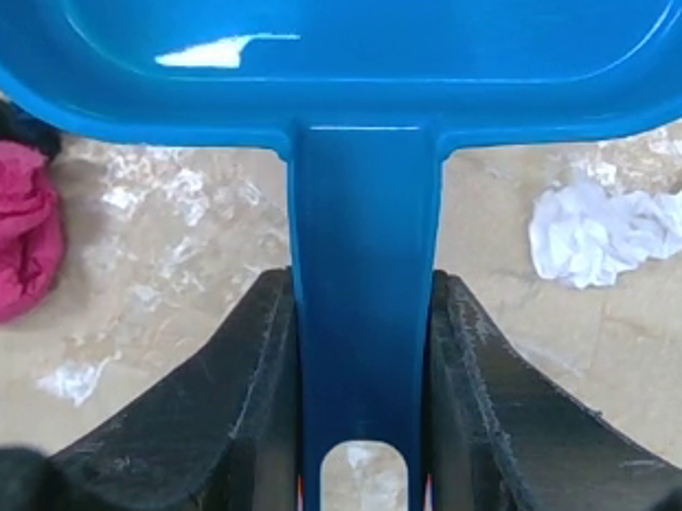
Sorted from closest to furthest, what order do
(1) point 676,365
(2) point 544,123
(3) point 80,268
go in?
1. (2) point 544,123
2. (1) point 676,365
3. (3) point 80,268

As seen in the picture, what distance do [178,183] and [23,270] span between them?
2.53 inches

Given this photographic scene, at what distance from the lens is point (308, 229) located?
12.7 centimetres

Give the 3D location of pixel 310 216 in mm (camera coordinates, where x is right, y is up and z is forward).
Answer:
(-4, 5, 126)

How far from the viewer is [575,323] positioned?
13.12 inches

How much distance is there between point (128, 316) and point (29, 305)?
0.117ft

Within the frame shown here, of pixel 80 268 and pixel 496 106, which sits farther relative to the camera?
pixel 80 268

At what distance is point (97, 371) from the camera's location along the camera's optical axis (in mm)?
365

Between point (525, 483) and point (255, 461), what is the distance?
25 mm

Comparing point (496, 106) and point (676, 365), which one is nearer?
point (496, 106)

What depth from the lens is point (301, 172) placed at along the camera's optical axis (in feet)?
0.412

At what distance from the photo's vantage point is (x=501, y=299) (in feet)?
1.109

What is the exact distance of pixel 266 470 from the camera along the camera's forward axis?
99 mm

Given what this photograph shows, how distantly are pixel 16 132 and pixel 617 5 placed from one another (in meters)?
0.279

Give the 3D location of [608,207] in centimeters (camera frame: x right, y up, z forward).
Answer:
(9.3, 1.7, 32.9)

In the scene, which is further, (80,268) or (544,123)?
(80,268)

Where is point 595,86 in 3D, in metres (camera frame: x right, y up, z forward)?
(0.037, 0.025, 0.136)

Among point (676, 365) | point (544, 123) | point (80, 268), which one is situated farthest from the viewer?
point (80, 268)

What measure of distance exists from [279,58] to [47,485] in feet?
0.352

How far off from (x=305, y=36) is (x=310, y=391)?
0.051 metres

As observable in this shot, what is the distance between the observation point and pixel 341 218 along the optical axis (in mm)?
126

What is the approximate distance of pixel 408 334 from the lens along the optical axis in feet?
0.424

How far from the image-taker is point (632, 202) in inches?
12.90
